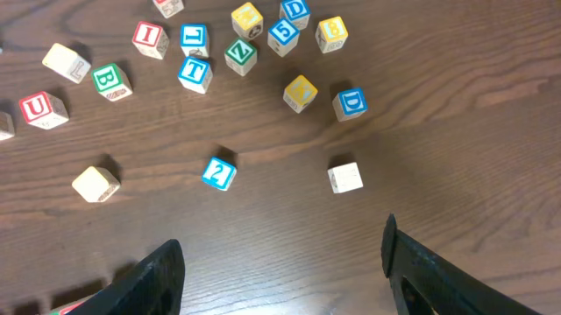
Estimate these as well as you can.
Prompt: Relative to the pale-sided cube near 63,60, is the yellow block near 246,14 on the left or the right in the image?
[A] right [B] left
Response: [A] right

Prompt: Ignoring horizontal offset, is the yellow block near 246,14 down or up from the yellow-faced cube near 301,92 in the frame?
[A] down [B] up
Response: [B] up

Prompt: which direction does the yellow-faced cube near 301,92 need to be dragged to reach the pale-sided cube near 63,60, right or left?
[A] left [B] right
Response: [A] left

